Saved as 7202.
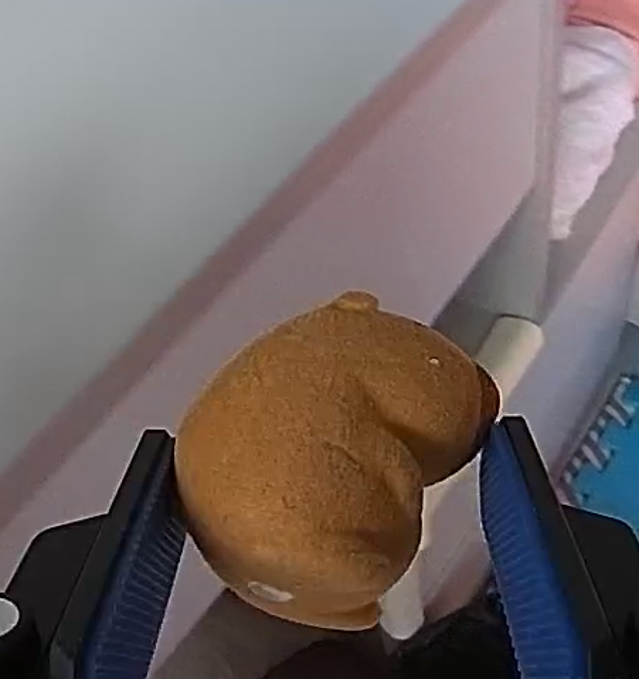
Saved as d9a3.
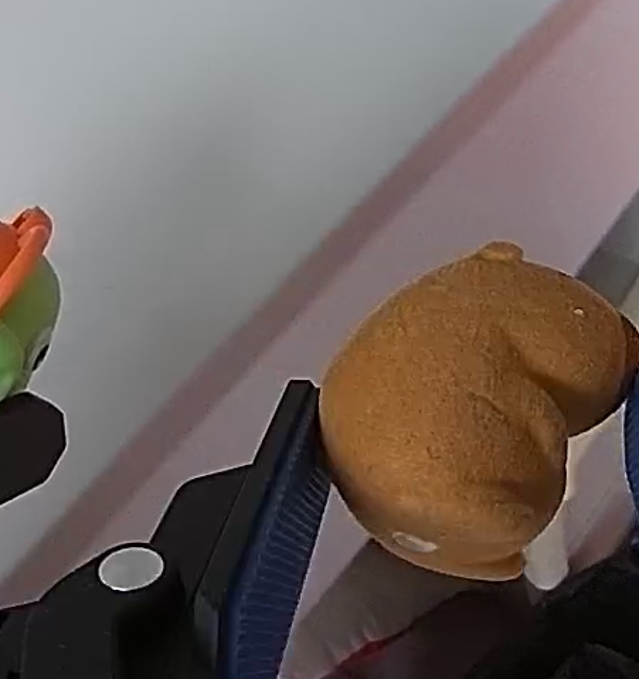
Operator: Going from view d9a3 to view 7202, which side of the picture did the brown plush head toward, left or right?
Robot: Left.
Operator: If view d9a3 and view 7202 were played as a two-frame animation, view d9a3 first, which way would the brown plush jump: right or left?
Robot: Left.
